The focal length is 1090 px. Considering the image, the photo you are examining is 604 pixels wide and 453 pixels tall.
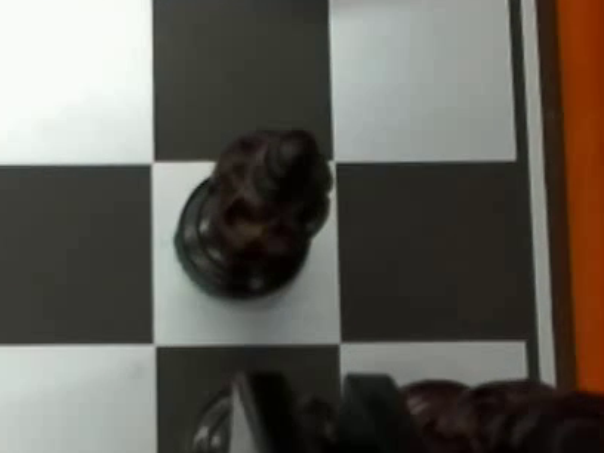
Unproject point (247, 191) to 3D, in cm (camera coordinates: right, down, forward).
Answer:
(-0.9, -0.6, 18.6)

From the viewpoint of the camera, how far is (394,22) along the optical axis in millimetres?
254

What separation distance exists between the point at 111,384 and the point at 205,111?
6.3cm

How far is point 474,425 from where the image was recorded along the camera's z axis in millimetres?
197

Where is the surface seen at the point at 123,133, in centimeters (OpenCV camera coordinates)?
(-3.9, -2.0, 23.8)

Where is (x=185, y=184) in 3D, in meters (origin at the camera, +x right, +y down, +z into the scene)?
(-0.026, -0.009, 0.238)

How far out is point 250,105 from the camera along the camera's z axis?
24.4 cm

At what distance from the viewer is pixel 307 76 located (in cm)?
24.8

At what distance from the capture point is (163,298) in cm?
23.2

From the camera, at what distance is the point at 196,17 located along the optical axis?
0.807 feet

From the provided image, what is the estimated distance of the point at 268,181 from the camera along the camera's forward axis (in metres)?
0.184

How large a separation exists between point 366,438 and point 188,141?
102mm

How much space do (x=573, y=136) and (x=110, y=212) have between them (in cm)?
10.5

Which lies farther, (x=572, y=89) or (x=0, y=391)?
(x=572, y=89)

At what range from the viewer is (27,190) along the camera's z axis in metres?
0.232

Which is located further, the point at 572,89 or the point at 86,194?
the point at 572,89

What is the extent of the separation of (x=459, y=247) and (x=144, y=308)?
0.070 metres

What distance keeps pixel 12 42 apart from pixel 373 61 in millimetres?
80

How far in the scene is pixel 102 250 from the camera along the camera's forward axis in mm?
232

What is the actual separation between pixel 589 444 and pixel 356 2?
0.387 ft
